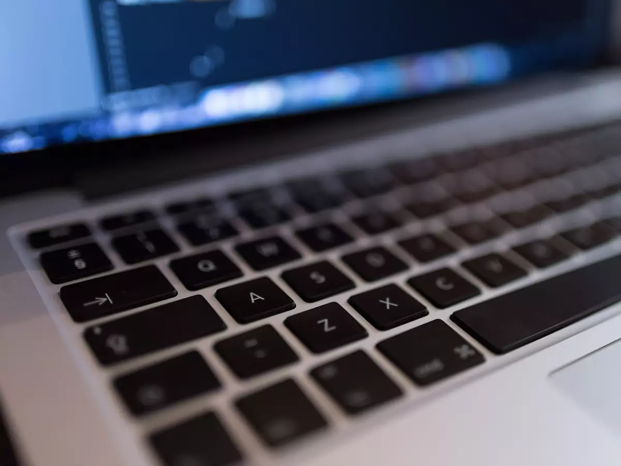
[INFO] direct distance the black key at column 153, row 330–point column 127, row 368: 11 millimetres.
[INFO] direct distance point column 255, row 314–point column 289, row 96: 91 millimetres.
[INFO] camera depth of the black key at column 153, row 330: 167 millimetres.
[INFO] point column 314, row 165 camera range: 241 millimetres.
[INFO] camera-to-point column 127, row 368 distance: 159 millimetres.
